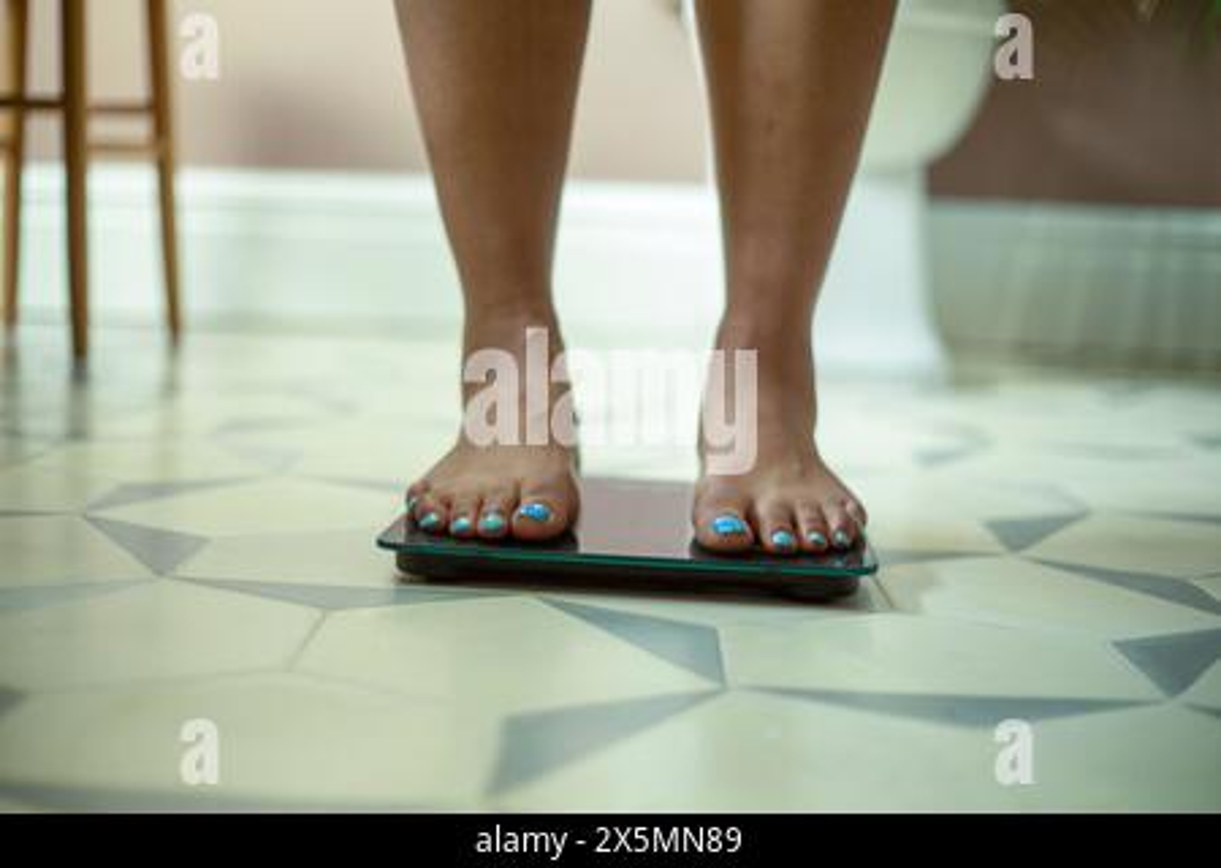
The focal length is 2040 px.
Prompt: Quick question, how long is the digital bathroom scale (centimetres)? Return JSON.
Response: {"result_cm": 29.0}

